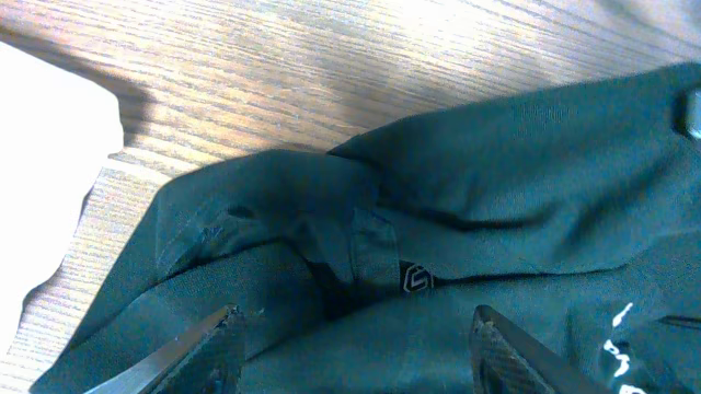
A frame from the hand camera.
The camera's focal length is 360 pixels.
Find the depth of the spot at pixel (481,352). Round it. Write numbers in words.

three inches

Next, the distance between the spot at pixel (174,274) and the spot at pixel (481,352). Round it. Write numbers in words.

six inches

For this image, is the camera closer to the spot at pixel (127,173) or not, when compared with the spot at pixel (174,274)?

no

Range to the spot at pixel (447,145)? Round it. Write numbers in words.

nine inches

Estimate the distance from the camera to the spot at pixel (647,289). Round it. Write numbers in words.

nine inches

If I'm looking through this camera, how far away is the spot at pixel (416,339)? Round it. Write numbers in words.

seven inches

